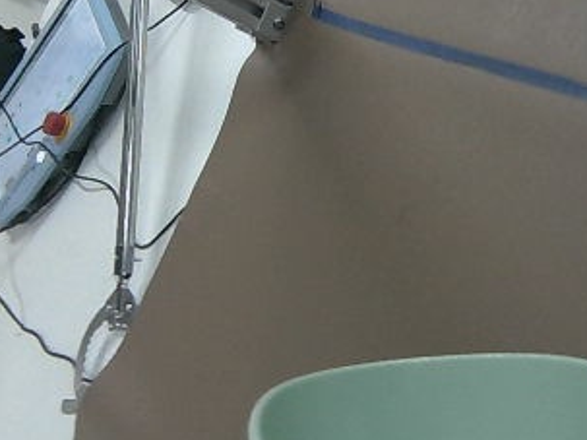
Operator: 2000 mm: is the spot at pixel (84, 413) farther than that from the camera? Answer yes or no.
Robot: no
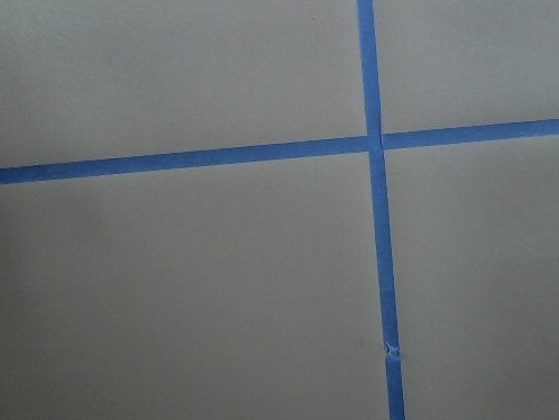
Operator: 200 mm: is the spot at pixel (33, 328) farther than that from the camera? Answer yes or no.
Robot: yes
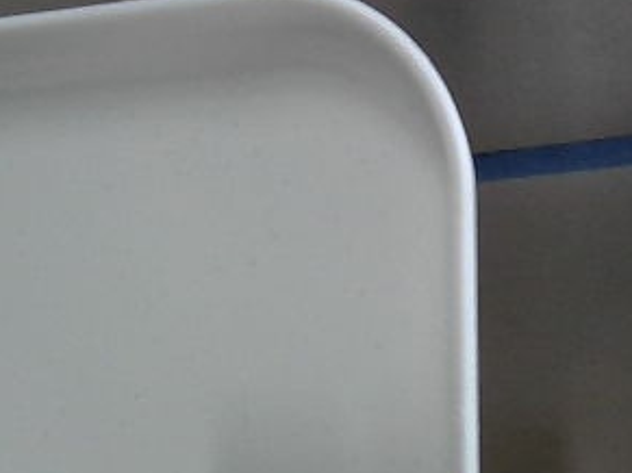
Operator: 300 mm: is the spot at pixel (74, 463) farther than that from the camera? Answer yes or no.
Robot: no
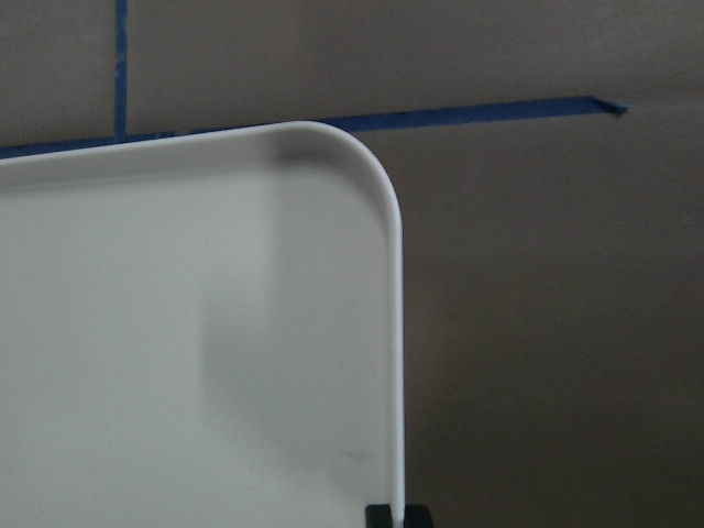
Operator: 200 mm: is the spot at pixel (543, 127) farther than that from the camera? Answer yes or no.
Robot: yes
